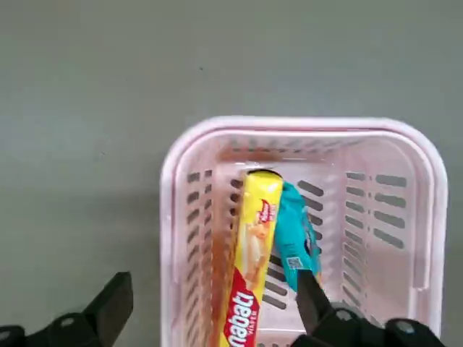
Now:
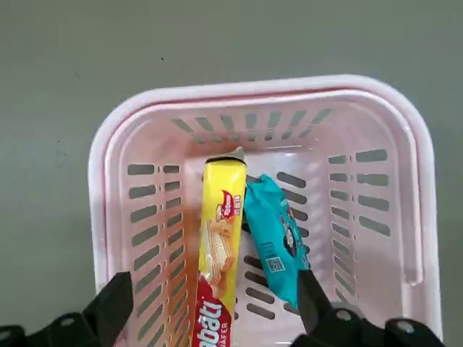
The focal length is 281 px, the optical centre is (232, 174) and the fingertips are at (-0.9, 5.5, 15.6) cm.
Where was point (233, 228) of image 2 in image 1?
[268, 232]
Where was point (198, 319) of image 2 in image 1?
[231, 306]
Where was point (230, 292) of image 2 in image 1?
[261, 285]
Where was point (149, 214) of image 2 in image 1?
[195, 216]
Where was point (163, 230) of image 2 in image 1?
[202, 230]
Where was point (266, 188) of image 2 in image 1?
[290, 195]
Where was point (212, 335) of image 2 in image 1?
[243, 321]
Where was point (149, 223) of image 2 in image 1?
[195, 224]
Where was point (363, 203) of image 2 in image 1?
[379, 218]
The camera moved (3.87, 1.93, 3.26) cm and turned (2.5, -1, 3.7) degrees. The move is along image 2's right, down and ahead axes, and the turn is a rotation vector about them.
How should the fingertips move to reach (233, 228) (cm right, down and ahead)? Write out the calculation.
Same point in image 1: (268, 232)
Lens distortion: small
Without the rotation = (268, 232) rotated by (-2.5, 1, -3.7) degrees = (277, 242)
Parallax in x = 277 - 233 = 44 px
Pixels from centre = 277 - 232 = 45 px
Depth = (focal length * move right - pixels from centre * move ahead) / parallax = (281 * 3.87 - 45 * 3.26) / 44 = (1087.47 - 146.7) / 44 = 940.77 / 44 = 21.4 cm
Right of the camera = (x - centre x) * depth / focal length = (233 - 232) * 21.4 / 281 = 0.1 cm
Down from the camera = (y - centre y) * depth / focal length = (228 - 174) * 21.4 / 281 = 4.1 cm
From the fingertips = (right, down, depth) - fingertips = (0.1, 4.1, 21.4) - (-0.9, 5.5, 15.6) = (1.0, -1.4, 5.8) cm
If I closed now, would that point be between the fingertips? no
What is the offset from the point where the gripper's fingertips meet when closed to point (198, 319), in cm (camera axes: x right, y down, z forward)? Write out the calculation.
Same point in image 1: (231, 306)
Lens distortion: small
Without the rotation = (231, 306) rotated by (-2.5, 1, -3.7) degrees = (245, 321)
Parallax in x = 245 - 198 = 47 px
Pixels from centre = 245 - 232 = 13 px
Depth = (focal length * move right - pixels from centre * move ahead) / parallax = (281 * 3.87 - 13 * 3.26) / 47 = (1087.47 - 42.38) / 47 = 1045.09 / 47 = 22.2 cm
Right of the camera = (x - centre x) * depth / focal length = (198 - 232) * 22.2 / 281 = -2.7 cm
Down from the camera = (y - centre y) * depth / focal length = (319 - 174) * 22.2 / 281 = 11.5 cm
From the fingertips = (right, down, depth) - fingertips = (-2.7, 11.5, 22.2) - (-0.9, 5.5, 15.6) = (-1.8, 6.0, 6.6) cm
If I closed now, would that point be between the fingertips? no
